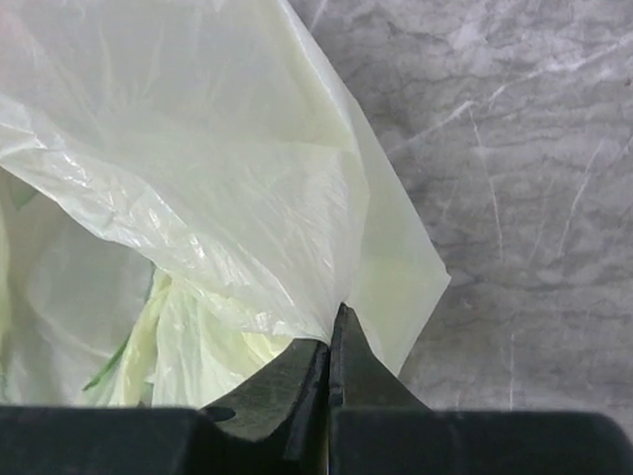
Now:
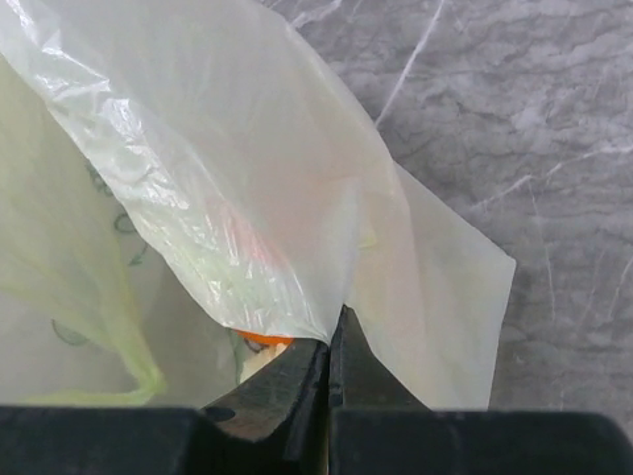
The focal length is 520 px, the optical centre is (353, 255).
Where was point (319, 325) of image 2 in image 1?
moved
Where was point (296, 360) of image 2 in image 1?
on the gripper
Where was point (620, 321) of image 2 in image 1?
[571, 255]
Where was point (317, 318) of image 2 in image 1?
moved
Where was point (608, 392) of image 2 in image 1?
[560, 332]
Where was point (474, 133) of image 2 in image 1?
[407, 57]
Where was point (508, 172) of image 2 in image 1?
[447, 98]
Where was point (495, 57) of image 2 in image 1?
out of view
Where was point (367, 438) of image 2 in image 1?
on the gripper
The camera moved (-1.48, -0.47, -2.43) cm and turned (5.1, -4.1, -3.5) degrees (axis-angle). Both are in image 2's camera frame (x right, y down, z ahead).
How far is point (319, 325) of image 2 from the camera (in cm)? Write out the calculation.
In image 1: it moved, so can't triangulate
Estimated depth ≈ 12.6 cm
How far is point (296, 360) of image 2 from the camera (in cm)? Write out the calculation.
In image 1: it moves with the camera, so can't triangulate
Estimated depth ≈ 10.2 cm
